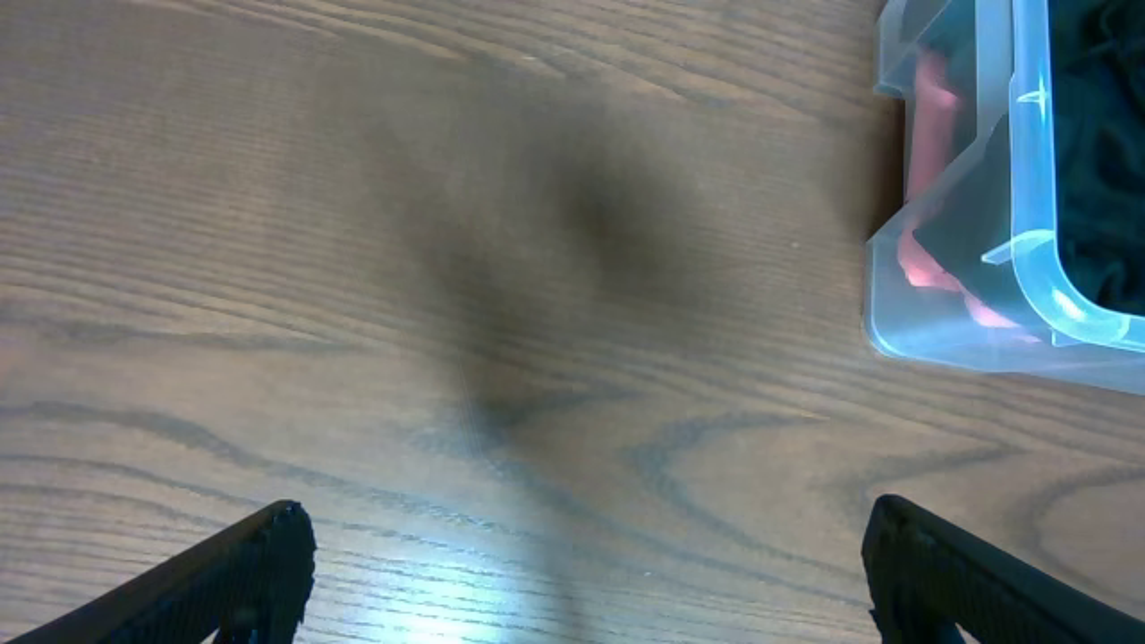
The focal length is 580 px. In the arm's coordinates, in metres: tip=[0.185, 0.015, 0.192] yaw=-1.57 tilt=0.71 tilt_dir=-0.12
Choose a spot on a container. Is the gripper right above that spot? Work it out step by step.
Container: at (975, 305)
Spot straight below the gripper: (532, 491)
Error right in the picture ≈ 0.182 m
Error up in the picture ≈ 0.079 m
Picture right, in the arm's axes = (cos(yaw), sin(yaw)) = (cos(-1.57), sin(-1.57)) = (0.001, -1.000)
Picture up, in the arm's axes = (-sin(yaw), cos(yaw)) = (1.000, 0.001)
Move = error right * picture right + error up * picture up = 0.182 * (0.001, -1.000) + 0.079 * (1.000, 0.001) = (0.079, -0.182) m
Goal = tip + move = (0.185, 0.015) + (0.079, -0.182) = (0.264, -0.167) m
Length of the move = sqrt(0.079^2 + (-0.182)^2) = 0.198 m
Lined up (within 0.02 m)? 0.198 >= 0.02, so no
